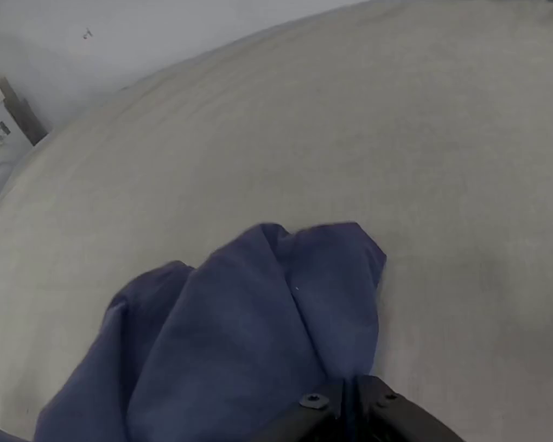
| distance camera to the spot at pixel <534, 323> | 96 mm. |
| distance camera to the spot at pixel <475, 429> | 84 mm. |
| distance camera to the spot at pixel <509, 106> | 185 mm. |
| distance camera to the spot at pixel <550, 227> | 117 mm. |
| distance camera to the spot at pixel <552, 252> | 109 mm. |
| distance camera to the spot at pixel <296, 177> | 219 mm. |
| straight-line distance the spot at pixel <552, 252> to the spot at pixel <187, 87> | 574 mm. |
